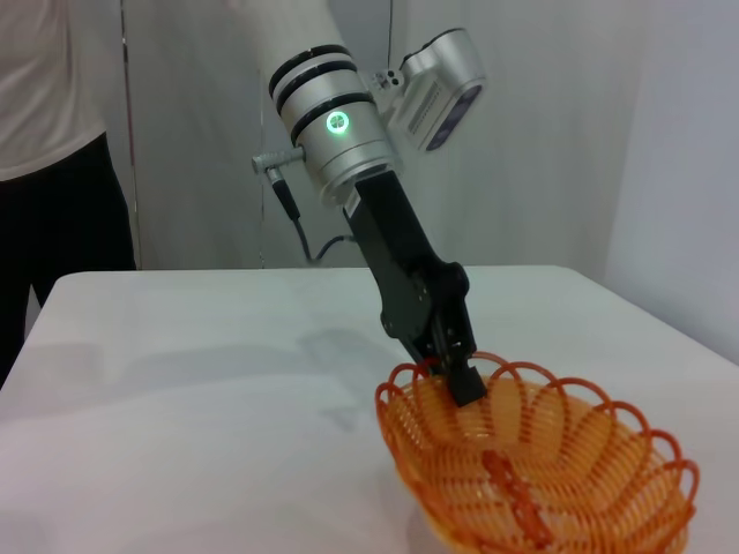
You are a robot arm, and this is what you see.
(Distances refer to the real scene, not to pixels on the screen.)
Euclidean distance the spot at <535, 322> to the spot at <154, 476> - 40.4 cm
camera depth of the spot at <530, 390> - 42.7 cm
estimated 3D distance, the spot at <111, 49> to the spot at <654, 36> - 136.4 cm
real distance the spot at <530, 390> to the spot at <201, 387> - 24.0 cm
camera-to-spot at <154, 476> distance - 41.1 cm
the spot at <348, 316> depth value - 66.6 cm
nearer to lens (the spot at <111, 49> / the spot at <654, 36>) - the spot at <654, 36>
